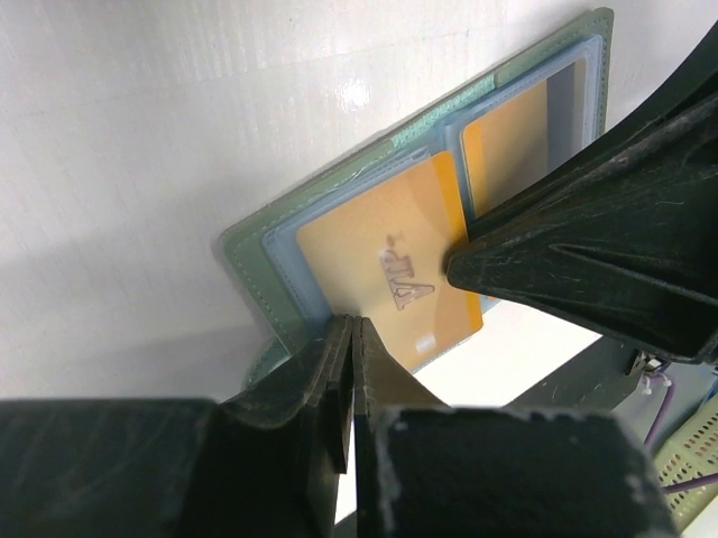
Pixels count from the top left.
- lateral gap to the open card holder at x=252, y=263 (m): left by 0.026
